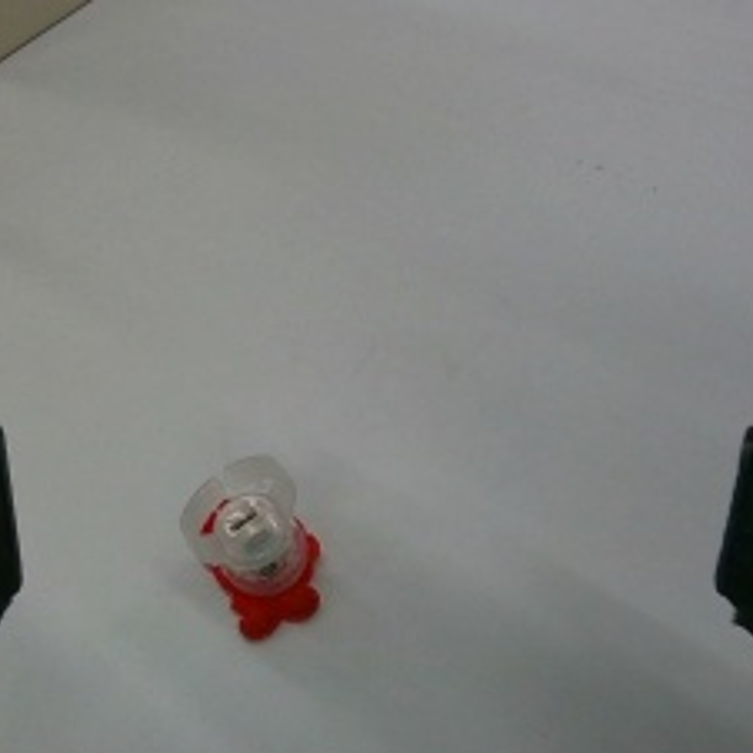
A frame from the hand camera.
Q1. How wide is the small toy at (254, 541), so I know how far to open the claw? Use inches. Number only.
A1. 0.7

